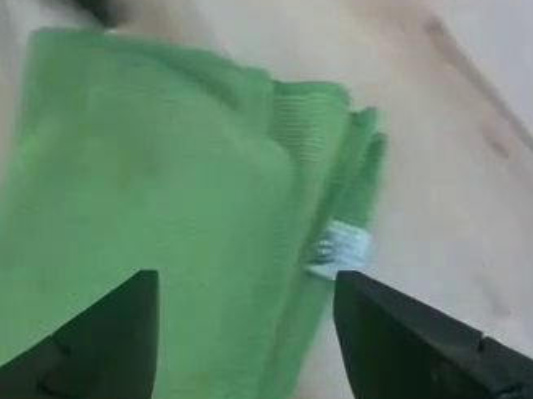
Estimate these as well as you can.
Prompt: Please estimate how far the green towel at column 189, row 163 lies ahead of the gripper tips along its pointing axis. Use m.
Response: 0.072 m.

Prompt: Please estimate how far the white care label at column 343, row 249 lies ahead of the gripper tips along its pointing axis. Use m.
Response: 0.072 m.

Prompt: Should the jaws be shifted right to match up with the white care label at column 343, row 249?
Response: Yes.

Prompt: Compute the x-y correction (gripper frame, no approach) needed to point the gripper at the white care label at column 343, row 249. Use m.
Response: Right 0.041 m / down 0.027 m.

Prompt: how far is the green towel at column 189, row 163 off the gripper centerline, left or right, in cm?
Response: Left 1.3 cm.

